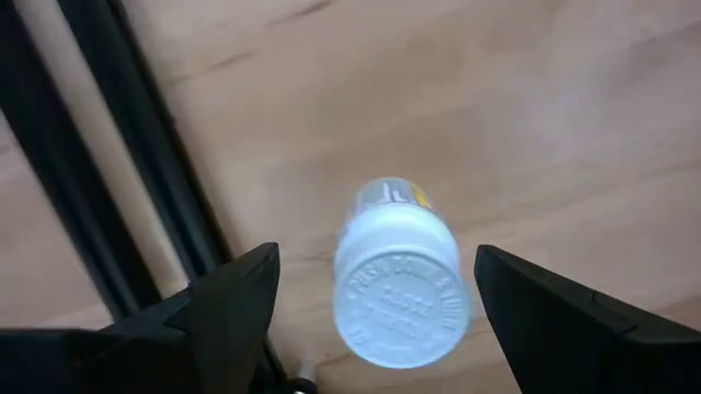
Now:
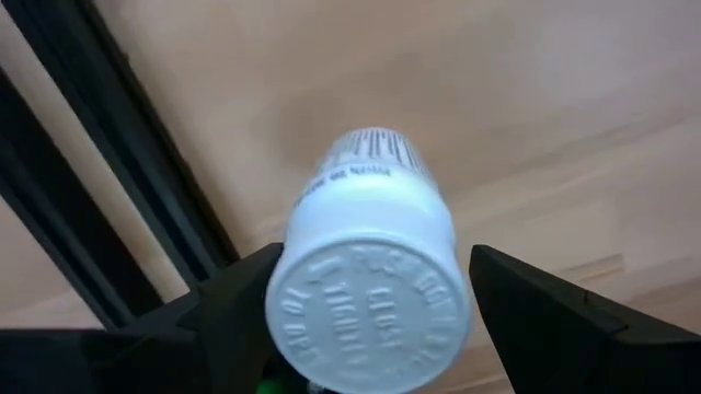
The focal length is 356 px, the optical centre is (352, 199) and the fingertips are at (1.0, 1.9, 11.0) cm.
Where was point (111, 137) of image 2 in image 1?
[155, 174]
